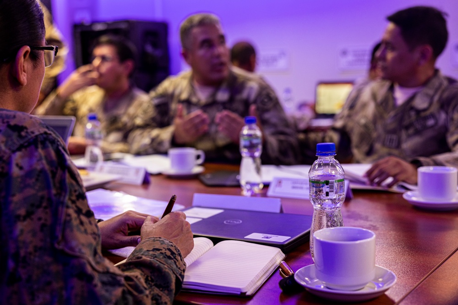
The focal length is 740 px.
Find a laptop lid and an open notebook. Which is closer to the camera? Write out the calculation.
Laptop lid: pixel (250, 227), depth ≈ 137.4 cm
Open notebook: pixel (229, 266), depth ≈ 120.1 cm
Compare the depths: 120.1 < 137.4
Closer: open notebook
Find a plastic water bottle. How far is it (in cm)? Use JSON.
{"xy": [326, 189], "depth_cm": 128.0}
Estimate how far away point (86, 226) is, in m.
1.033
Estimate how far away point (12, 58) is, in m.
1.072
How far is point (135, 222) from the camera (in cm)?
132.5
